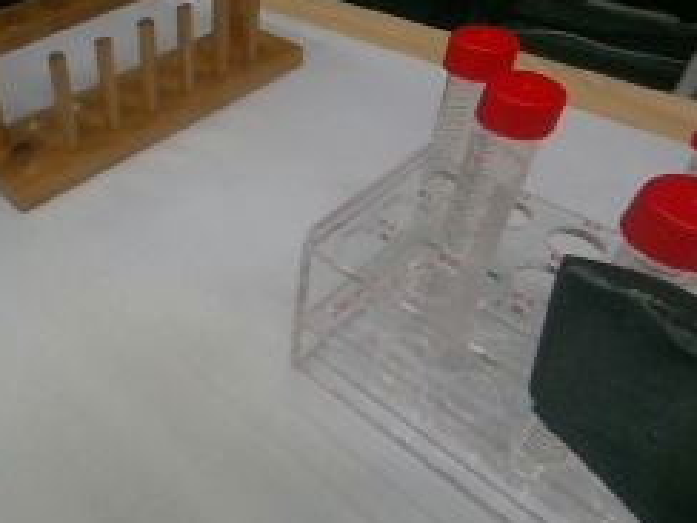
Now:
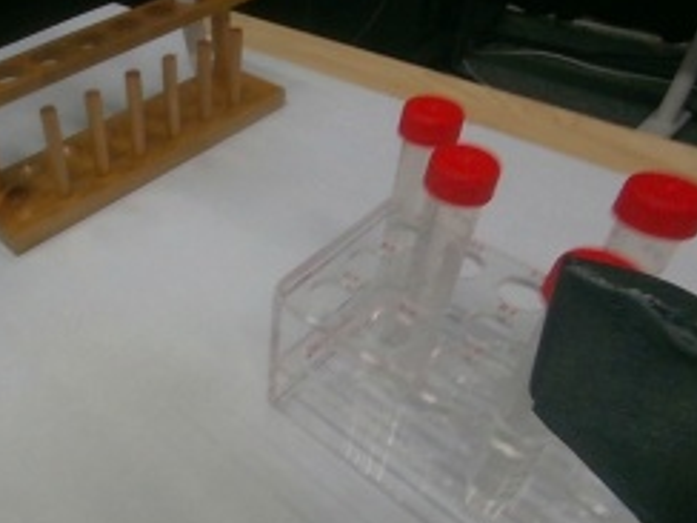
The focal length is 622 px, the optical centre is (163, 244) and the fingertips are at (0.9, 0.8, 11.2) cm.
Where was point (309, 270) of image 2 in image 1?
[343, 216]
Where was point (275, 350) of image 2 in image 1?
[301, 305]
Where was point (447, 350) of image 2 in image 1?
[494, 301]
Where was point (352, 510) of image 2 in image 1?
[382, 475]
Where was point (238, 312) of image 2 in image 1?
[257, 271]
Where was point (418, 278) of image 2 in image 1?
[462, 226]
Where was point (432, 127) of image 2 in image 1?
[484, 56]
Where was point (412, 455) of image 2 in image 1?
[447, 418]
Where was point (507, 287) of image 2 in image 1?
[557, 237]
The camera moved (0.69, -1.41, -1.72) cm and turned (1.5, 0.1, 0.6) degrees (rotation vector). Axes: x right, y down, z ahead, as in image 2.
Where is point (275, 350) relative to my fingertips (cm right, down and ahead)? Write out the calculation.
In image 1: (301, 305)
Lens distortion: small
With the camera's turn undone = (301, 305) rotated by (-1.5, -0.1, -0.6) degrees = (301, 320)
Disparity in y = 320 - 350 = -30 px
Pixels from centre = 320 - 244 = 76 px
Depth = (focal length * move down - pixels from centre * move ahead) / disparity = (622 * (-1.41) - 76 * (-1.72)) / (-30) = (-877.02 - (-130.72)) / (-30) = -746.3 / (-30) = 24.9 cm
Right of the camera = (x - centre x) * depth / focal length = (275 - 163) * 24.9 / 622 = 4.5 cm
Down from the camera = (y - centre y) * depth / focal length = (350 - 244) * 24.9 / 622 = 4.2 cm
From the fingertips = (right, down, depth) - fingertips = (4.5, 4.2, 24.9) - (0.9, 0.8, 11.2) = (3.6, 3.4, 13.7) cm
Between the fingers? no
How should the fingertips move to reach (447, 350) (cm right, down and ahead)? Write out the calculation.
In image 1: (494, 301)
Lens distortion: small
With the camera's turn undone = (494, 301) rotated by (-1.5, -0.1, -0.6) degrees = (494, 314)
Disparity in x = 494 - 447 = 47 px
Pixels from centre = 494 - 163 = 331 px
Depth = (focal length * move right - pixels from centre * move ahead) / disparity = (622 * 0.69 - 331 * (-1.72)) / 47 = (429.18 - (-569.32)) / 47 = 998.5 / 47 = 21.2 cm
Right of the camera = (x - centre x) * depth / focal length = (447 - 163) * 21.2 / 622 = 9.7 cm
Down from the camera = (y - centre y) * depth / focal length = (350 - 244) * 21.2 / 622 = 3.6 cm
From the fingertips = (right, down, depth) - fingertips = (9.7, 3.6, 21.2) - (0.9, 0.8, 11.2) = (8.8, 2.8, 10.0) cm
Between the fingers? no
